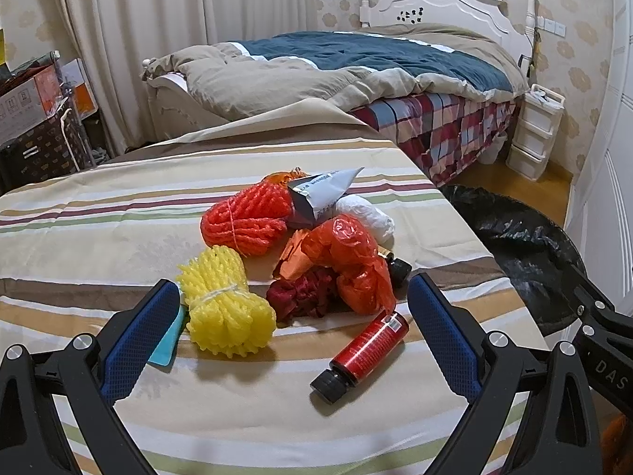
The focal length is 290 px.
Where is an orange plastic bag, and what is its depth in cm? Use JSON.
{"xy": [349, 259], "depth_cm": 17.8}
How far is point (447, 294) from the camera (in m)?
0.20
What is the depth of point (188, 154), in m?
0.41
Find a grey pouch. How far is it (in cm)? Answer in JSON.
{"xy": [320, 189], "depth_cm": 25.1}
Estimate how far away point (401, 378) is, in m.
0.15
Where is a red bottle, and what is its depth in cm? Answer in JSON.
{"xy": [361, 348], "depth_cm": 15.1}
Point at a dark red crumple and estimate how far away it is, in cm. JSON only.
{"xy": [304, 298], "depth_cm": 19.1}
